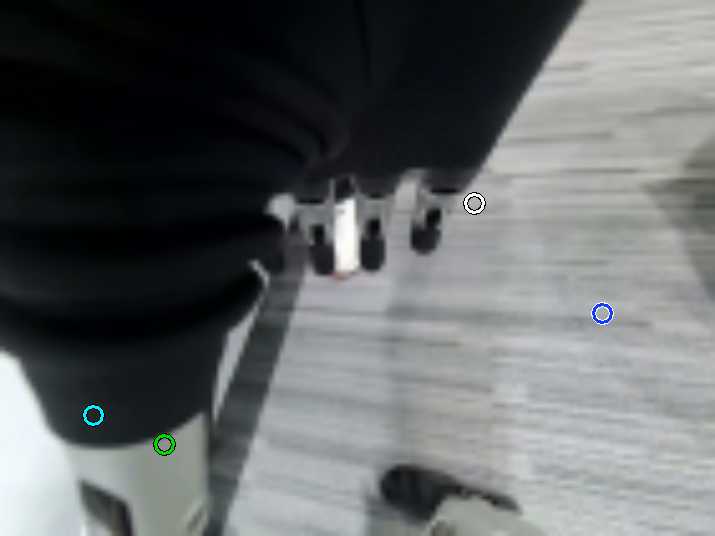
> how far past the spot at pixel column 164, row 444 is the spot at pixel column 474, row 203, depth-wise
Something like 597 mm.
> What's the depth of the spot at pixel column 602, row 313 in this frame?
The spot at pixel column 602, row 313 sits about 541 mm away.
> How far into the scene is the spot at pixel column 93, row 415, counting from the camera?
Approximately 62 mm.
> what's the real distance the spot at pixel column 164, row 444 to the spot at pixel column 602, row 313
Somewhere around 640 mm.
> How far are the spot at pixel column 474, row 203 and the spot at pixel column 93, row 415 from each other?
They're about 699 mm apart.
